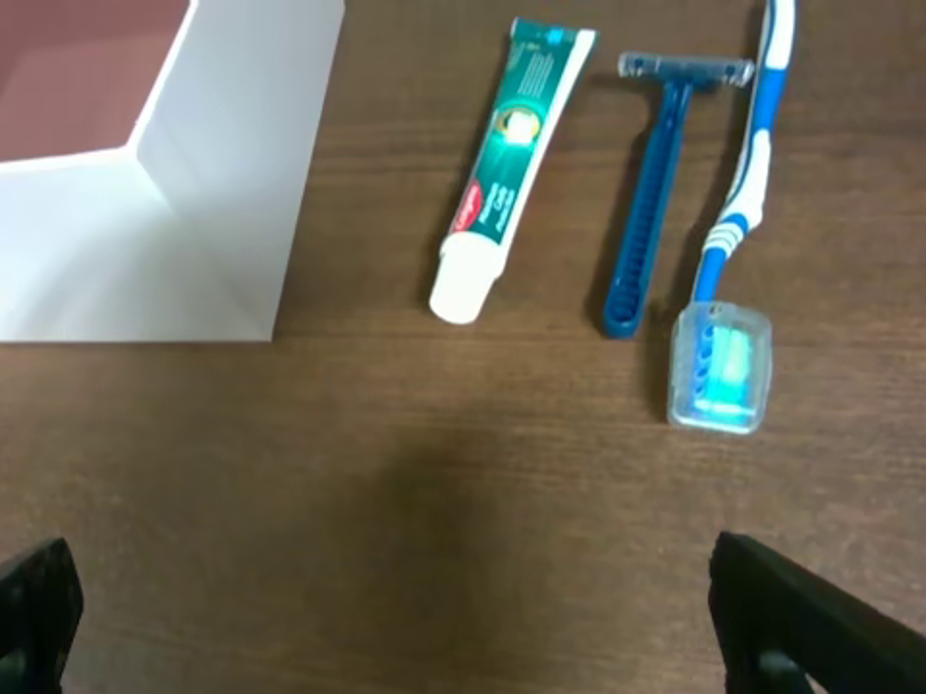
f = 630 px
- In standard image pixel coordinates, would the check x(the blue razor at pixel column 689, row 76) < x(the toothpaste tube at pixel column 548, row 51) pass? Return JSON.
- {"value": "no"}
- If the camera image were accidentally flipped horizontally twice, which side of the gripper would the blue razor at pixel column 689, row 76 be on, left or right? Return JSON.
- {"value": "right"}
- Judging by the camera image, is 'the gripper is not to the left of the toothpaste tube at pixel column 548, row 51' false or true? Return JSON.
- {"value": "false"}
